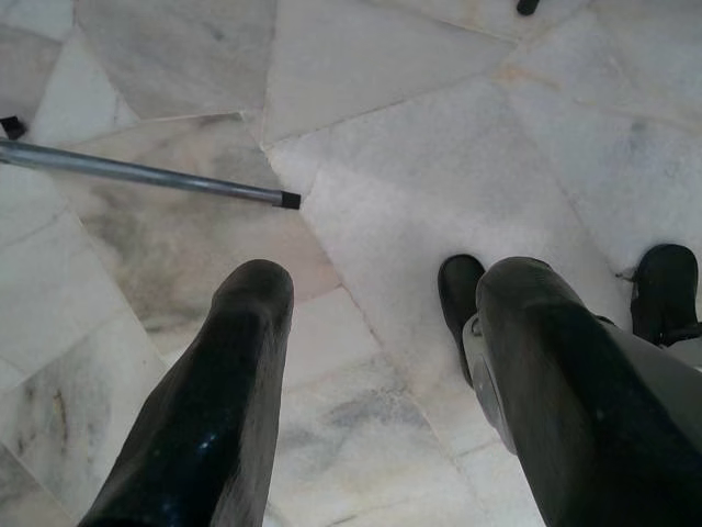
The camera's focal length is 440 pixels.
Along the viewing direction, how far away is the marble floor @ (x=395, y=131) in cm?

59.0 centimetres

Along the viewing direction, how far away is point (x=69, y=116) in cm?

63.1 centimetres

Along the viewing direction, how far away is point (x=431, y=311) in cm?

60.5 centimetres

